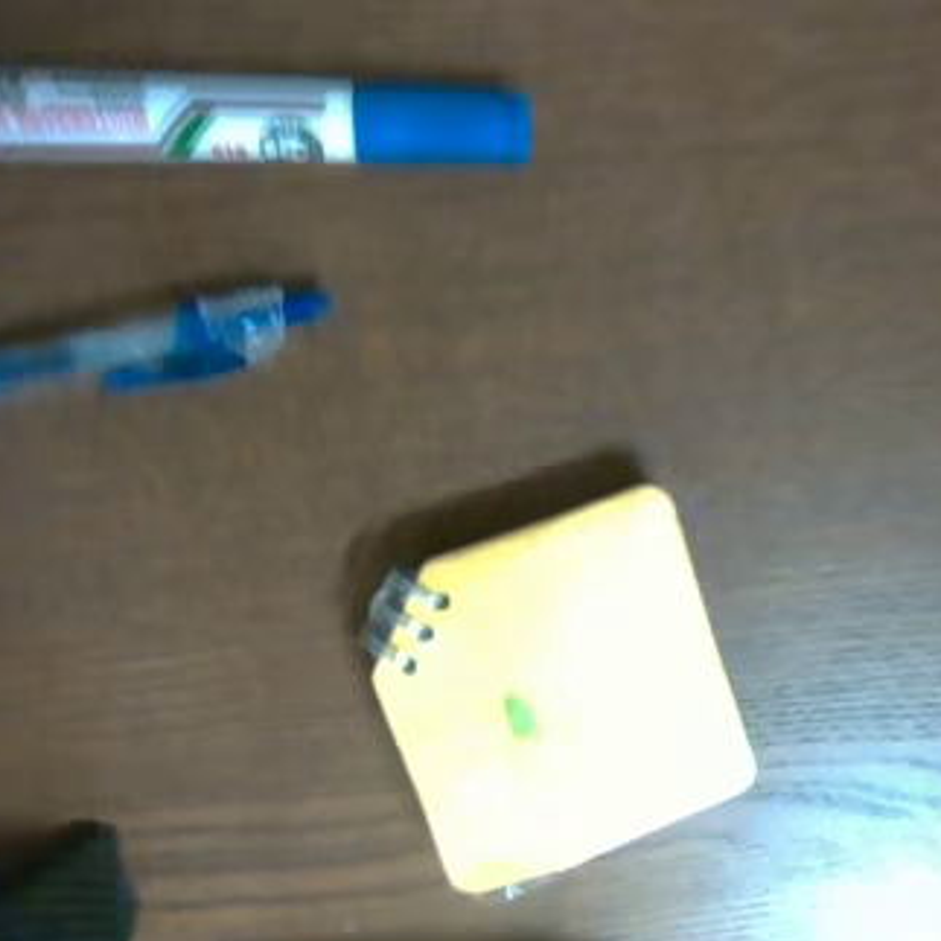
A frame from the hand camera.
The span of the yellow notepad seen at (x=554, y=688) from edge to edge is 79 mm.
